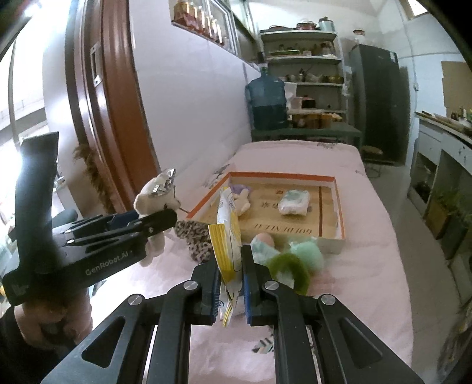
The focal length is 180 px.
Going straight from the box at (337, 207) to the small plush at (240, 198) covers 206 mm.
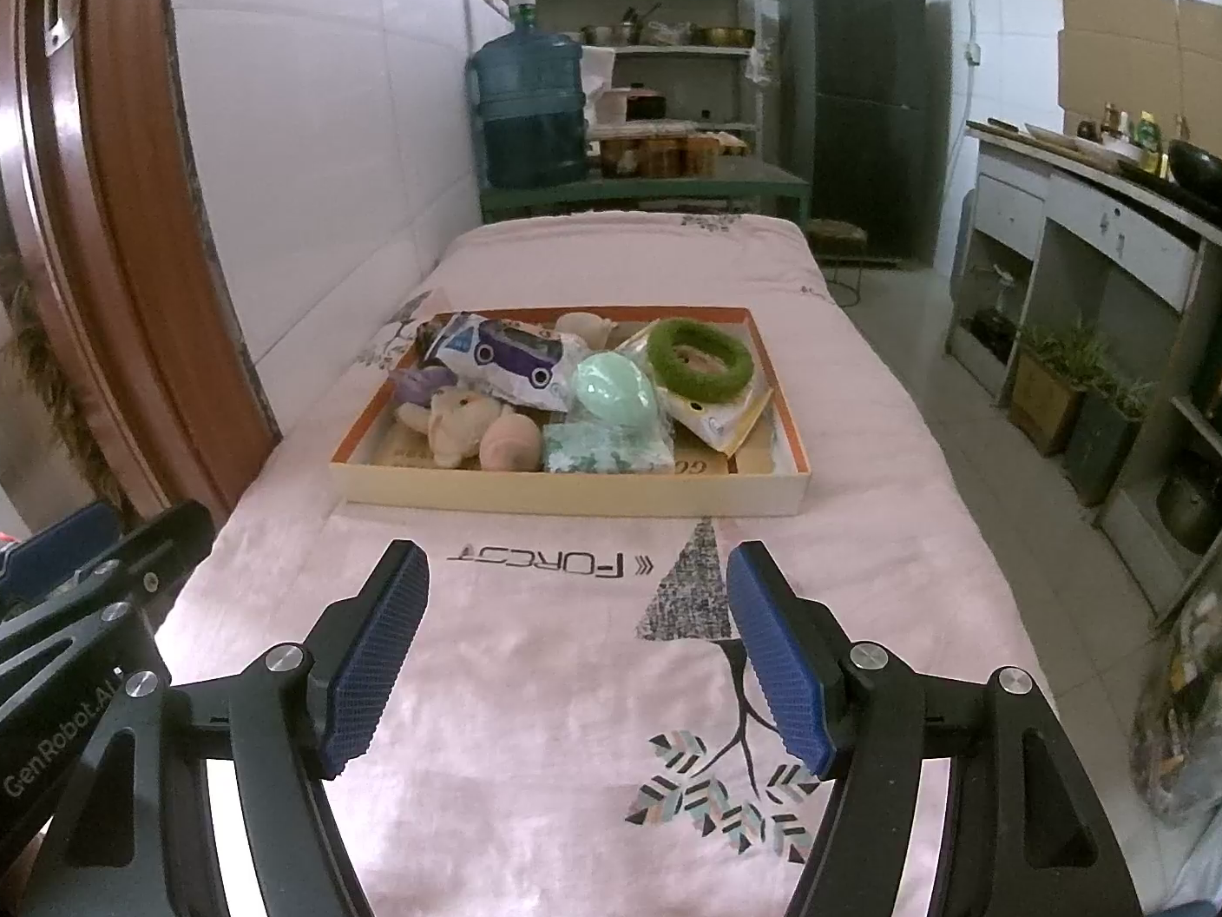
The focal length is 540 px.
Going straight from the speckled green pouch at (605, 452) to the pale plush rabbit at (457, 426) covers 102 mm.
